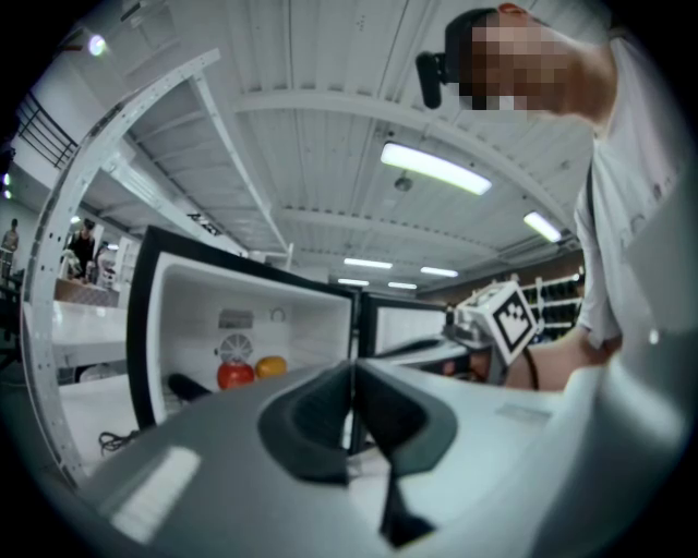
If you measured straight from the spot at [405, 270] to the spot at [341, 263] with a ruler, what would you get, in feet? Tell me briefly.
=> I'd say 6.1 feet.
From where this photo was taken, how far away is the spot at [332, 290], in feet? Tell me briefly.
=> 1.2 feet, roughly.
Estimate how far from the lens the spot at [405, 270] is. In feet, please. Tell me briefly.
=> Maybe 15.4 feet.
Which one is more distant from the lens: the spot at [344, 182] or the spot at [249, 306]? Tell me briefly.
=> The spot at [344, 182], it's more distant.
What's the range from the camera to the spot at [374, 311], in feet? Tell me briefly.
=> Its depth is about 1.3 feet.
